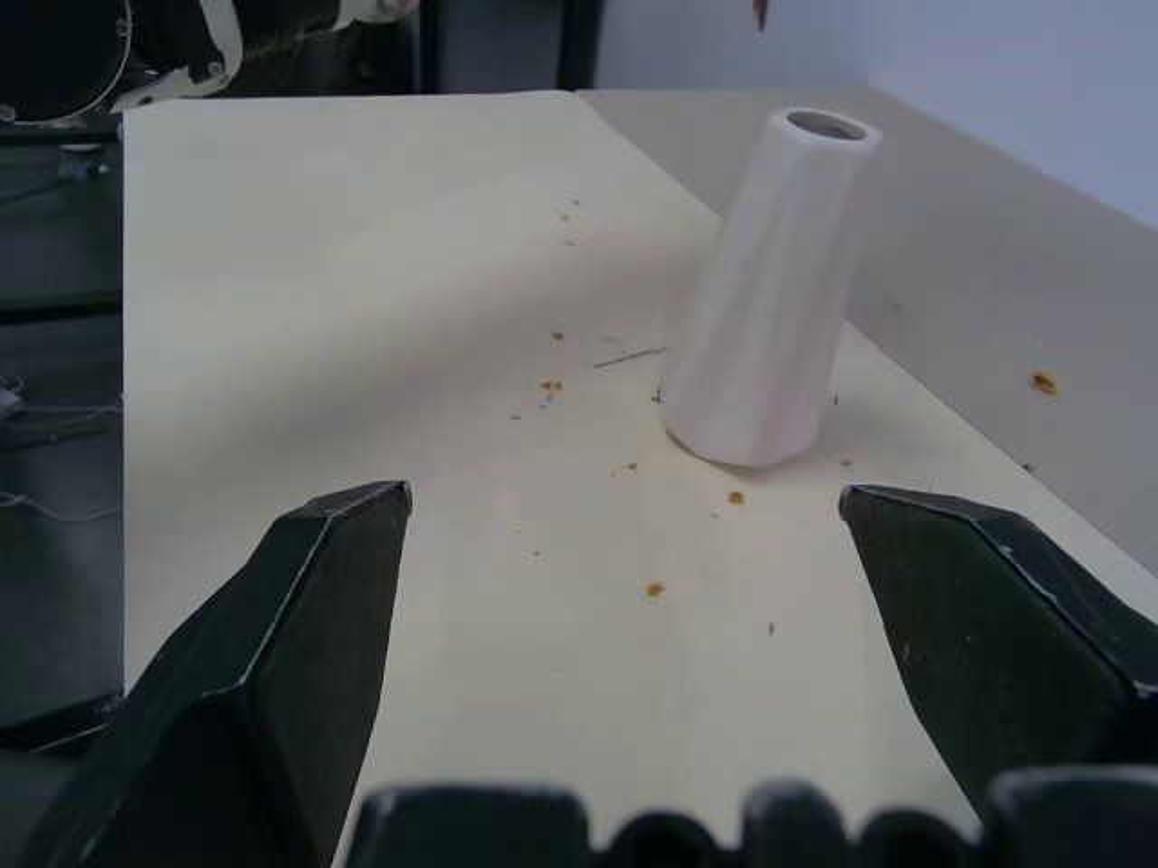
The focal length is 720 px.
the slim vase breadth (mm) ... 58
physical length of the slim vase (mm) ... 149
